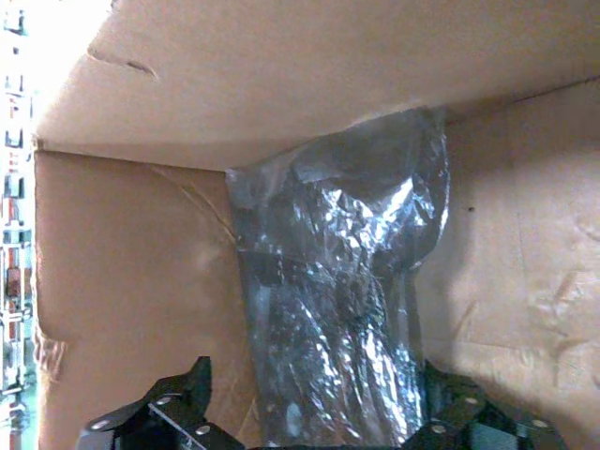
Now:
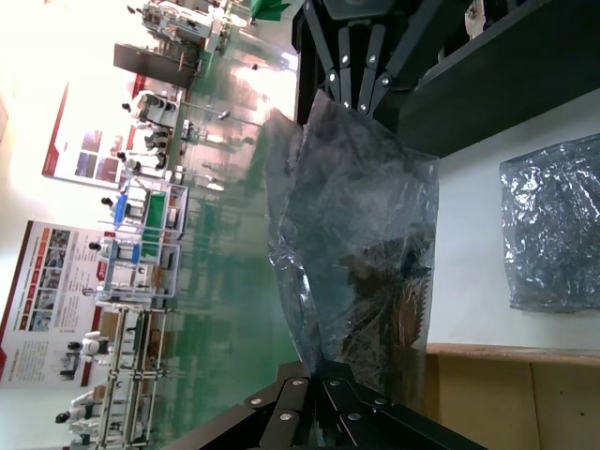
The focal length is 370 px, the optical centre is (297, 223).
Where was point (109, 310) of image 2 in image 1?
out of view
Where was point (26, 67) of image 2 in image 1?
out of view
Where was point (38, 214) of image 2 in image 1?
out of view
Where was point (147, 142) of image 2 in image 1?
out of view
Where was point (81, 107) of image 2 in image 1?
out of view
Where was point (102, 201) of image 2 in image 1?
out of view
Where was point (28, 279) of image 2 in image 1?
out of view
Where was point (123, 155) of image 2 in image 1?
out of view
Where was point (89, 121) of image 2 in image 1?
out of view
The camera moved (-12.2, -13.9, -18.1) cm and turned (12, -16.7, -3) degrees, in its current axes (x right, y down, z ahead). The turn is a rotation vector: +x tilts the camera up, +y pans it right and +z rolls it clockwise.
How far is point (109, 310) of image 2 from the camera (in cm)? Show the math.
Same point in image 1: out of view, so can't triangulate
Depth by eye ~ 601.0 cm
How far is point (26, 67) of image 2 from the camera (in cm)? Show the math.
Same point in image 1: out of view, so can't triangulate
Depth by eye ~ 651.8 cm
